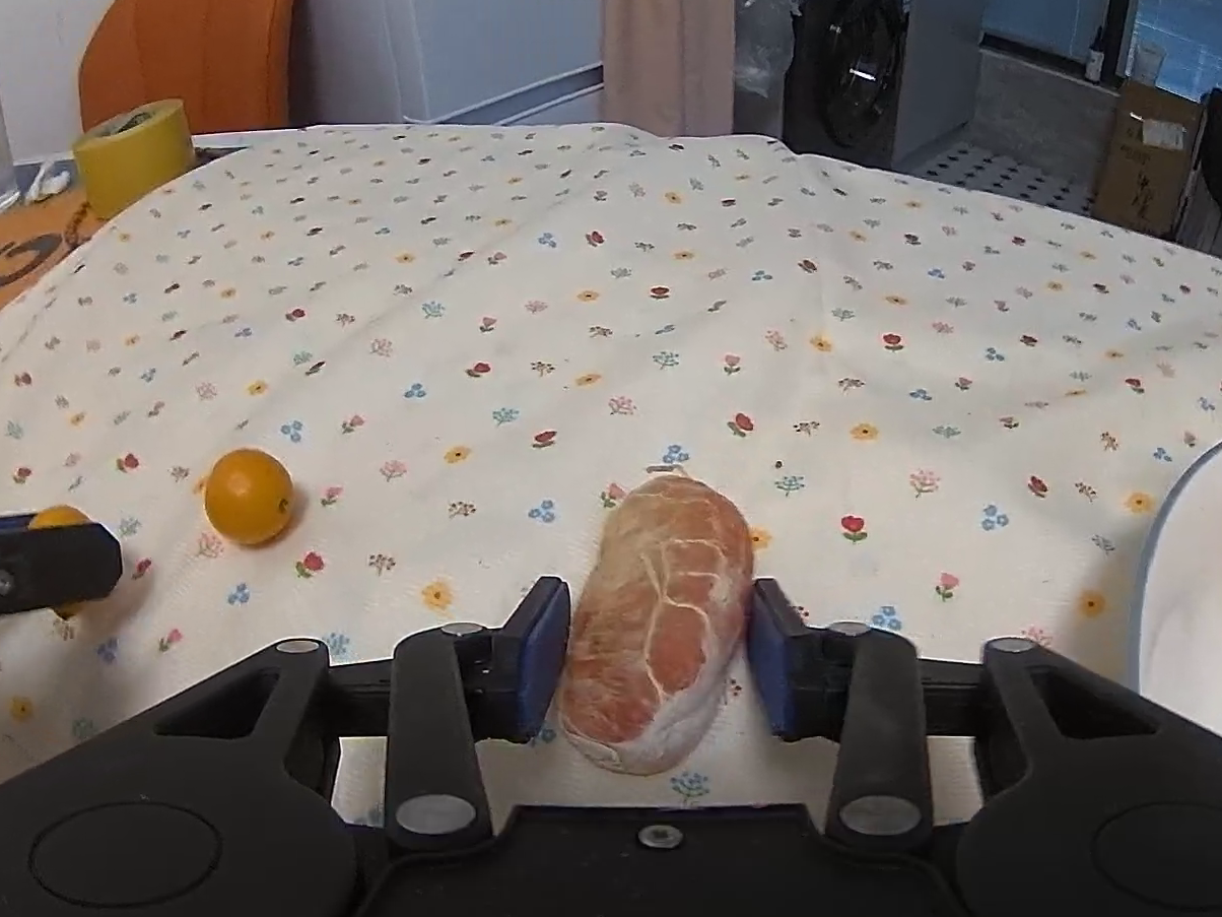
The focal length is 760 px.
Would the peeled grapefruit segment seen at (660, 619) make it through a 5 centimeters-wide passage? (yes/no)
Yes.

So how far away from us is the peeled grapefruit segment seen at (660, 619) in this picture? Answer in a sentence.
The depth is 13.1 centimeters.

How far off is the white plate seen at (1187, 548) from whoever took this picture? Tell me briefly.
14.1 centimeters or so.

